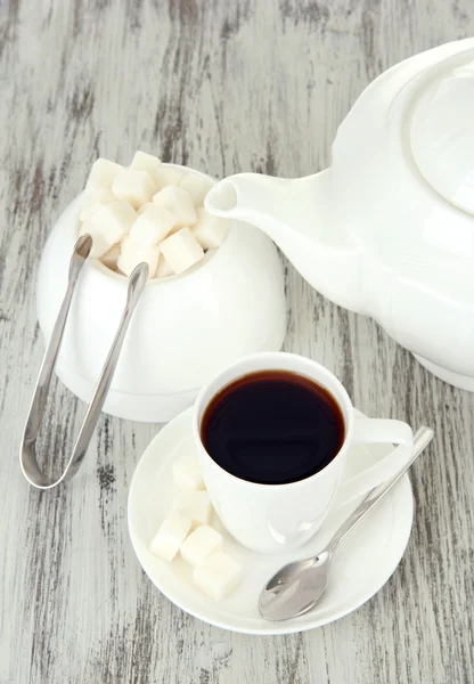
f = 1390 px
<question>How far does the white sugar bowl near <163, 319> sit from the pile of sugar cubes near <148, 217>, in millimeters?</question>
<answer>46 mm</answer>
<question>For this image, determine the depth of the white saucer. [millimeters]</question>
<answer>576 mm</answer>
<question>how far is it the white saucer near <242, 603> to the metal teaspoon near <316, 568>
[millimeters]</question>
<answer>34 mm</answer>
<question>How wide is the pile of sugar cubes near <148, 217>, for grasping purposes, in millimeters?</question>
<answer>67 mm</answer>
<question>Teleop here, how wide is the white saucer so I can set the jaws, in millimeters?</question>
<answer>114 mm</answer>
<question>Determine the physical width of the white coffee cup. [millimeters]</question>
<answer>72 mm</answer>
